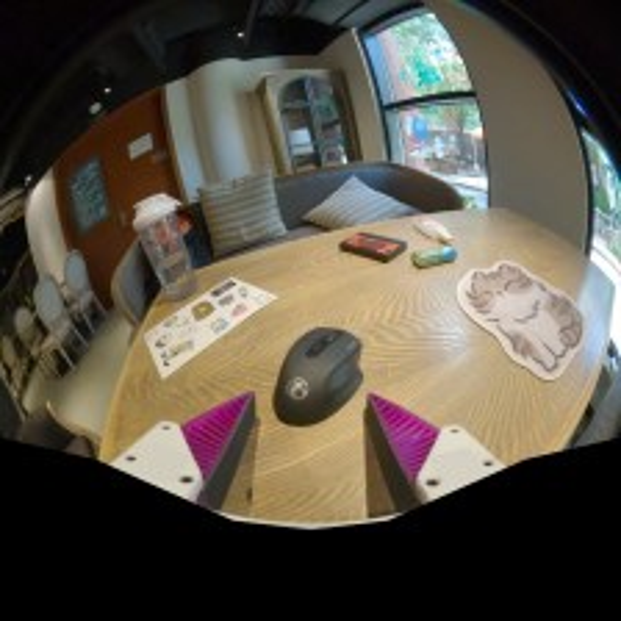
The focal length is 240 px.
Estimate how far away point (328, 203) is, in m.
1.295
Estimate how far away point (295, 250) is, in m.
0.544
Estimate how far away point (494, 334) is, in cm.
23.5
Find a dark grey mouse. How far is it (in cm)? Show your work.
Position in the image: (320, 372)
Edge pixels: (284, 361), (351, 394)
Size in the image = sqrt((351 - 284)^2 + (394 - 361)^2) = 75 px
True size: about 7.1 cm
Distance = focal length * true size / size in the image = 240 * 7.1 / 75 = 22.7 cm
